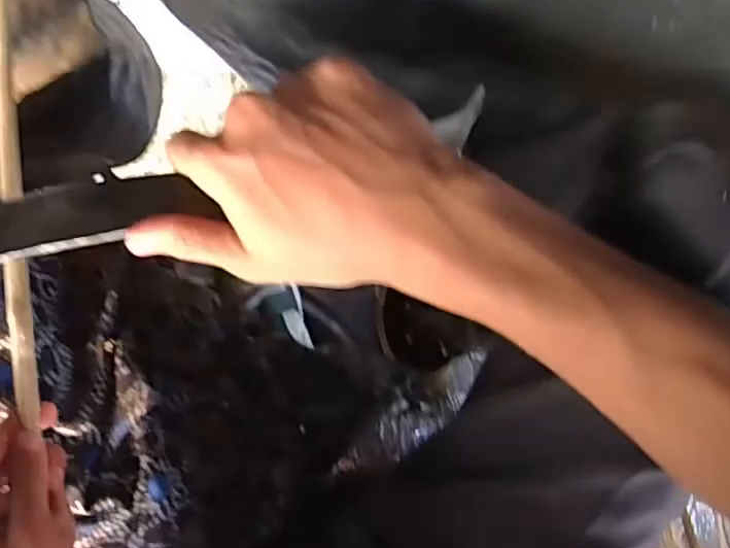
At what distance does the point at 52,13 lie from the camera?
397mm

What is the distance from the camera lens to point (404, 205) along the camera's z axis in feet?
0.744

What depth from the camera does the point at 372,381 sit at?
1.696 feet

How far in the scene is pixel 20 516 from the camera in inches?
9.09

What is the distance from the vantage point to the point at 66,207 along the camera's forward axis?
27.6 centimetres

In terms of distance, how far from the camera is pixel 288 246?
0.794 ft
